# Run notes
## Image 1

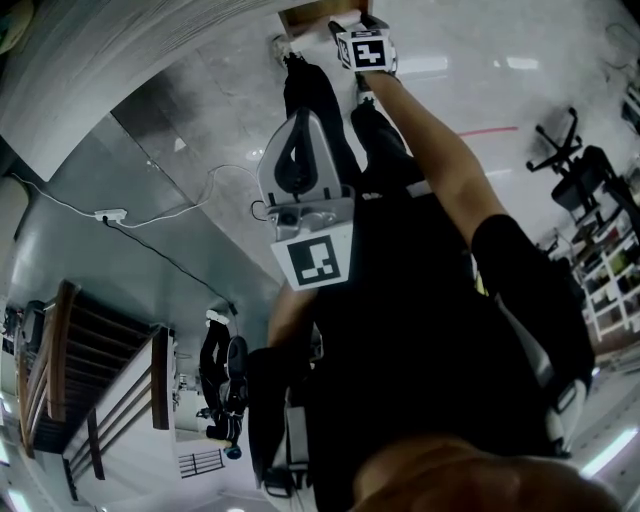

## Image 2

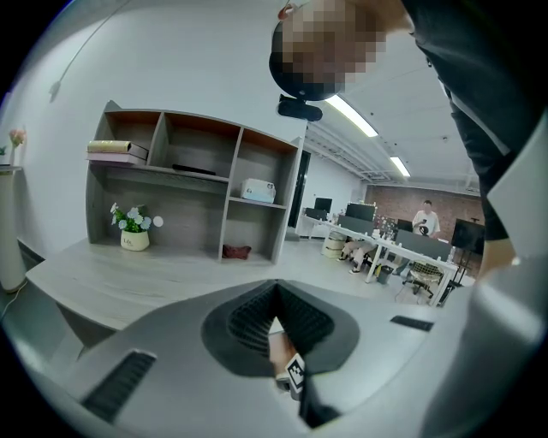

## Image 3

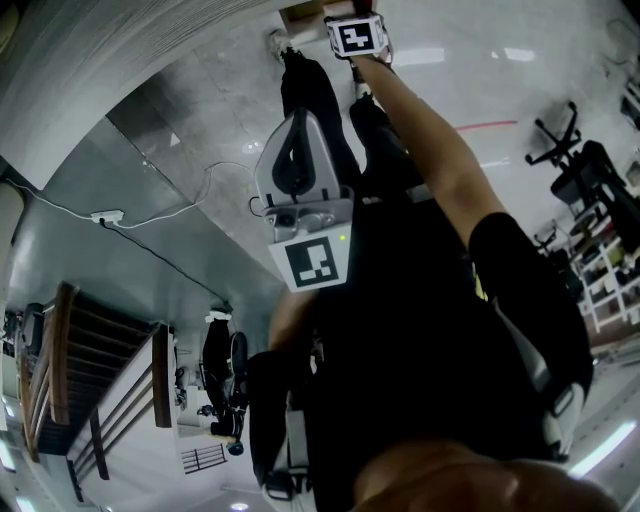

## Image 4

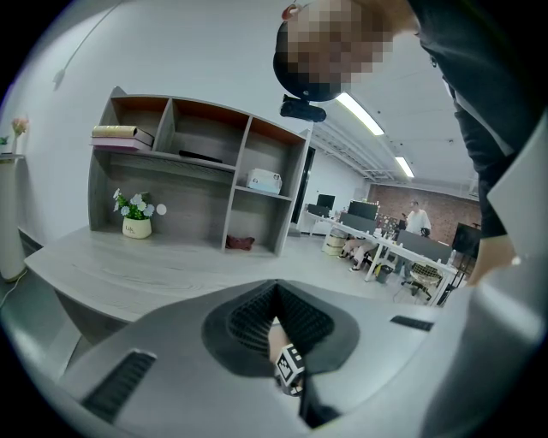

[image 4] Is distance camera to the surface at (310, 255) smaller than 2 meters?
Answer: no
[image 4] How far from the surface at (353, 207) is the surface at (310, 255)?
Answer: 1.28 meters
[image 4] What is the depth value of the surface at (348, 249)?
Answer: 2.45 meters
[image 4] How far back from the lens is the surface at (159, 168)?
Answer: 0.40 meters
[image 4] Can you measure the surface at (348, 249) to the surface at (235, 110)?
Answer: 2.85 meters
